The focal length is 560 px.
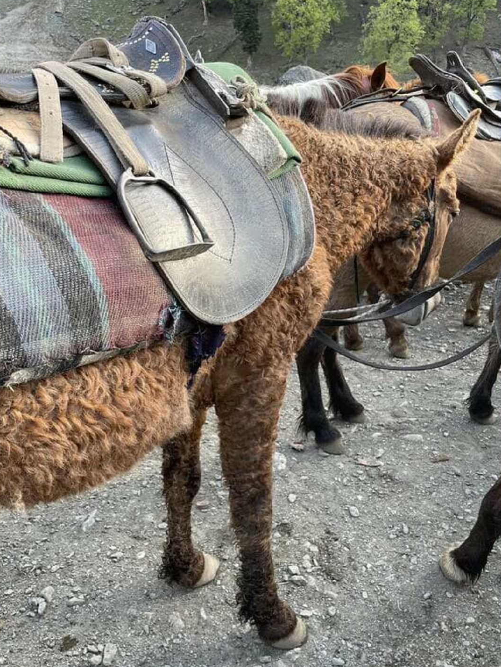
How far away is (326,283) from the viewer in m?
1.96

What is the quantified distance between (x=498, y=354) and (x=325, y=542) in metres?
1.91

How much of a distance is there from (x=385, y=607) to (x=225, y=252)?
2.06 metres

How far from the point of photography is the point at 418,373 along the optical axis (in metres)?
4.72

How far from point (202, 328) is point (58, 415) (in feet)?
1.51

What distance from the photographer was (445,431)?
401cm

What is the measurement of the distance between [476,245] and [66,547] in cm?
292

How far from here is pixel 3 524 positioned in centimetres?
309

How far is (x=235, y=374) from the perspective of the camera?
1942 millimetres

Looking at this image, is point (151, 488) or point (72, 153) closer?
point (72, 153)

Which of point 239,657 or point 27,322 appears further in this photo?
point 239,657

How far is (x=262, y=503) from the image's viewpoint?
7.45 ft

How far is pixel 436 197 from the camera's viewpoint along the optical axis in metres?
2.26

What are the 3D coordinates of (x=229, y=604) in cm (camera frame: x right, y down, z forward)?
(-10, 132, 269)

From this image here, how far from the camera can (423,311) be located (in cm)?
324

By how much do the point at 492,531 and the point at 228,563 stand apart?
1.33 meters

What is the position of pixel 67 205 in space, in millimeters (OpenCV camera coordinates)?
(-447, -313, 1371)

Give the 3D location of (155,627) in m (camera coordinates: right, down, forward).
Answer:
(-0.44, 1.37, 2.56)

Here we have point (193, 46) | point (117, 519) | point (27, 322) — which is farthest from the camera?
point (193, 46)

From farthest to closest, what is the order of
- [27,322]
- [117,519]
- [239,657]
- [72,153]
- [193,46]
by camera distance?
[193,46] > [117,519] > [239,657] > [72,153] > [27,322]

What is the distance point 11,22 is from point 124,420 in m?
34.6

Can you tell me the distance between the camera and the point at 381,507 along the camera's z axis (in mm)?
3307

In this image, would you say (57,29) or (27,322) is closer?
(27,322)
